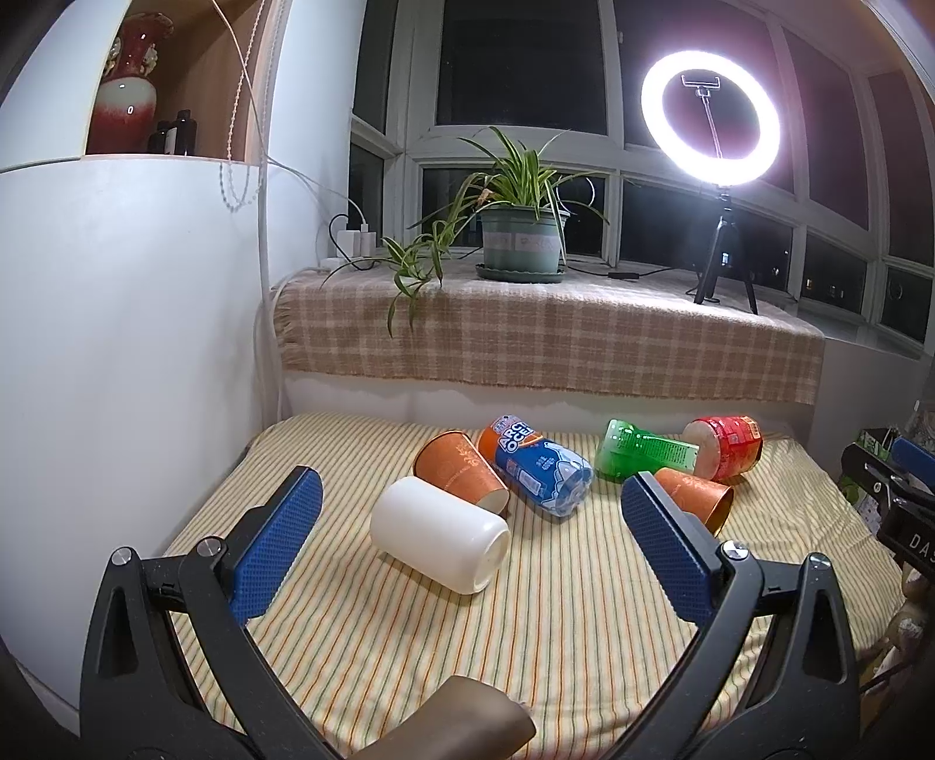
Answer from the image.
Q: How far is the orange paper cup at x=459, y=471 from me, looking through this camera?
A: 12.9 inches
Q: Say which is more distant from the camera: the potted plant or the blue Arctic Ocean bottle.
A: The potted plant
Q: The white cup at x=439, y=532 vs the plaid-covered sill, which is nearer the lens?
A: The white cup
